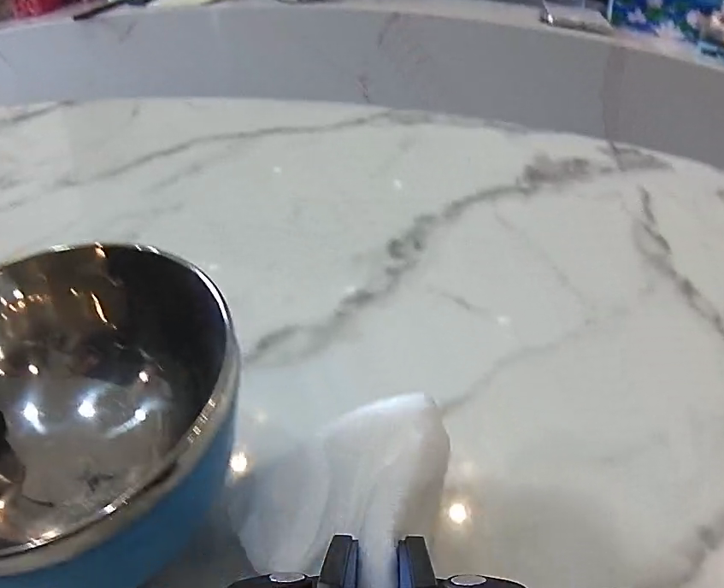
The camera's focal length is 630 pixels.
viewer distance to pixel (651,239)	36.6 centimetres
the blue outer shell at (141,542) to pixel (560,563) straight line	13.9 centimetres
camera depth of pixel (560,563)	19.5 centimetres
